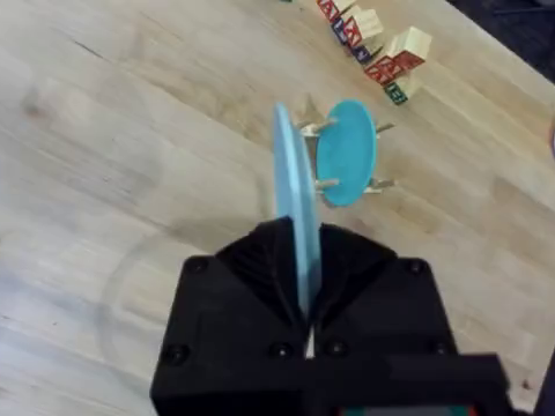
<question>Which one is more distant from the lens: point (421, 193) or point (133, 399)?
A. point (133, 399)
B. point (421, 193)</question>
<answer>B</answer>
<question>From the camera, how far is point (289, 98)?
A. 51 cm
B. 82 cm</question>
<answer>A</answer>
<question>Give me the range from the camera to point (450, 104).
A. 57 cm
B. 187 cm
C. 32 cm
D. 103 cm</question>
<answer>A</answer>
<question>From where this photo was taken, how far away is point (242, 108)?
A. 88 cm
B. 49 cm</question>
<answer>B</answer>
